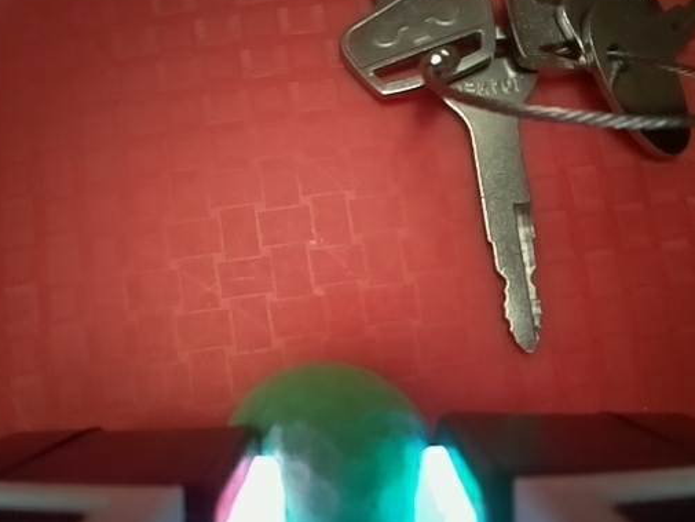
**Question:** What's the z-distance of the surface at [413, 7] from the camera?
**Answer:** 0.10 m

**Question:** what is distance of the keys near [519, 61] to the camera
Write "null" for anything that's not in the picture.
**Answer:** 0.10 m

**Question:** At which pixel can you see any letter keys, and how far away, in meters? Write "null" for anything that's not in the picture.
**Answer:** null

